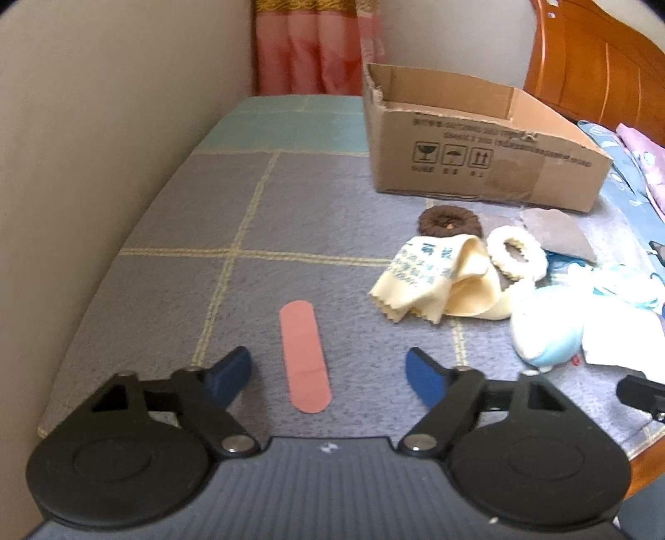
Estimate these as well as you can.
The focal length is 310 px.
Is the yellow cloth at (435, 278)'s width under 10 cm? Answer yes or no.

yes

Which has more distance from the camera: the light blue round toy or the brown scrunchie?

the brown scrunchie

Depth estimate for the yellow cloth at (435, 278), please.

16.0 cm

